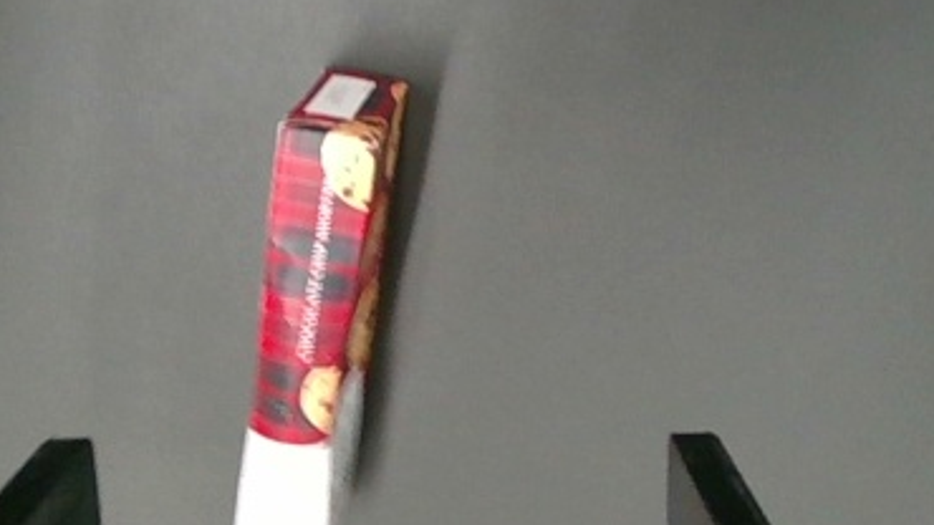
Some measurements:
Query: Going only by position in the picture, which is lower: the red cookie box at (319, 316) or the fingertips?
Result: The fingertips
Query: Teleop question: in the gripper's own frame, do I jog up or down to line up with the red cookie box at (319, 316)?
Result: Down
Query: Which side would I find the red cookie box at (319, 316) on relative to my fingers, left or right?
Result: Left
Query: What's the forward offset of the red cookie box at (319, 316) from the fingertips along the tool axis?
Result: 9.3 in
